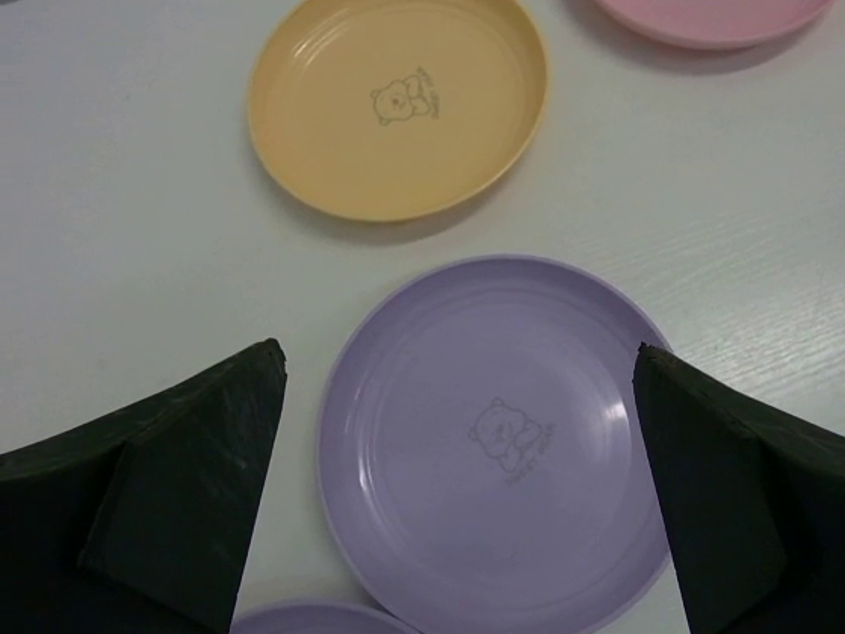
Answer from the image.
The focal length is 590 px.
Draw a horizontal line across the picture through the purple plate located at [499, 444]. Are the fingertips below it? No.
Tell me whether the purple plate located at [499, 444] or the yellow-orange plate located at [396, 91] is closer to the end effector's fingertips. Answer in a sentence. Between the purple plate located at [499, 444] and the yellow-orange plate located at [396, 91], my fingertips are closest to the purple plate.
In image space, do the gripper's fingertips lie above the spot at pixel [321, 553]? Yes.
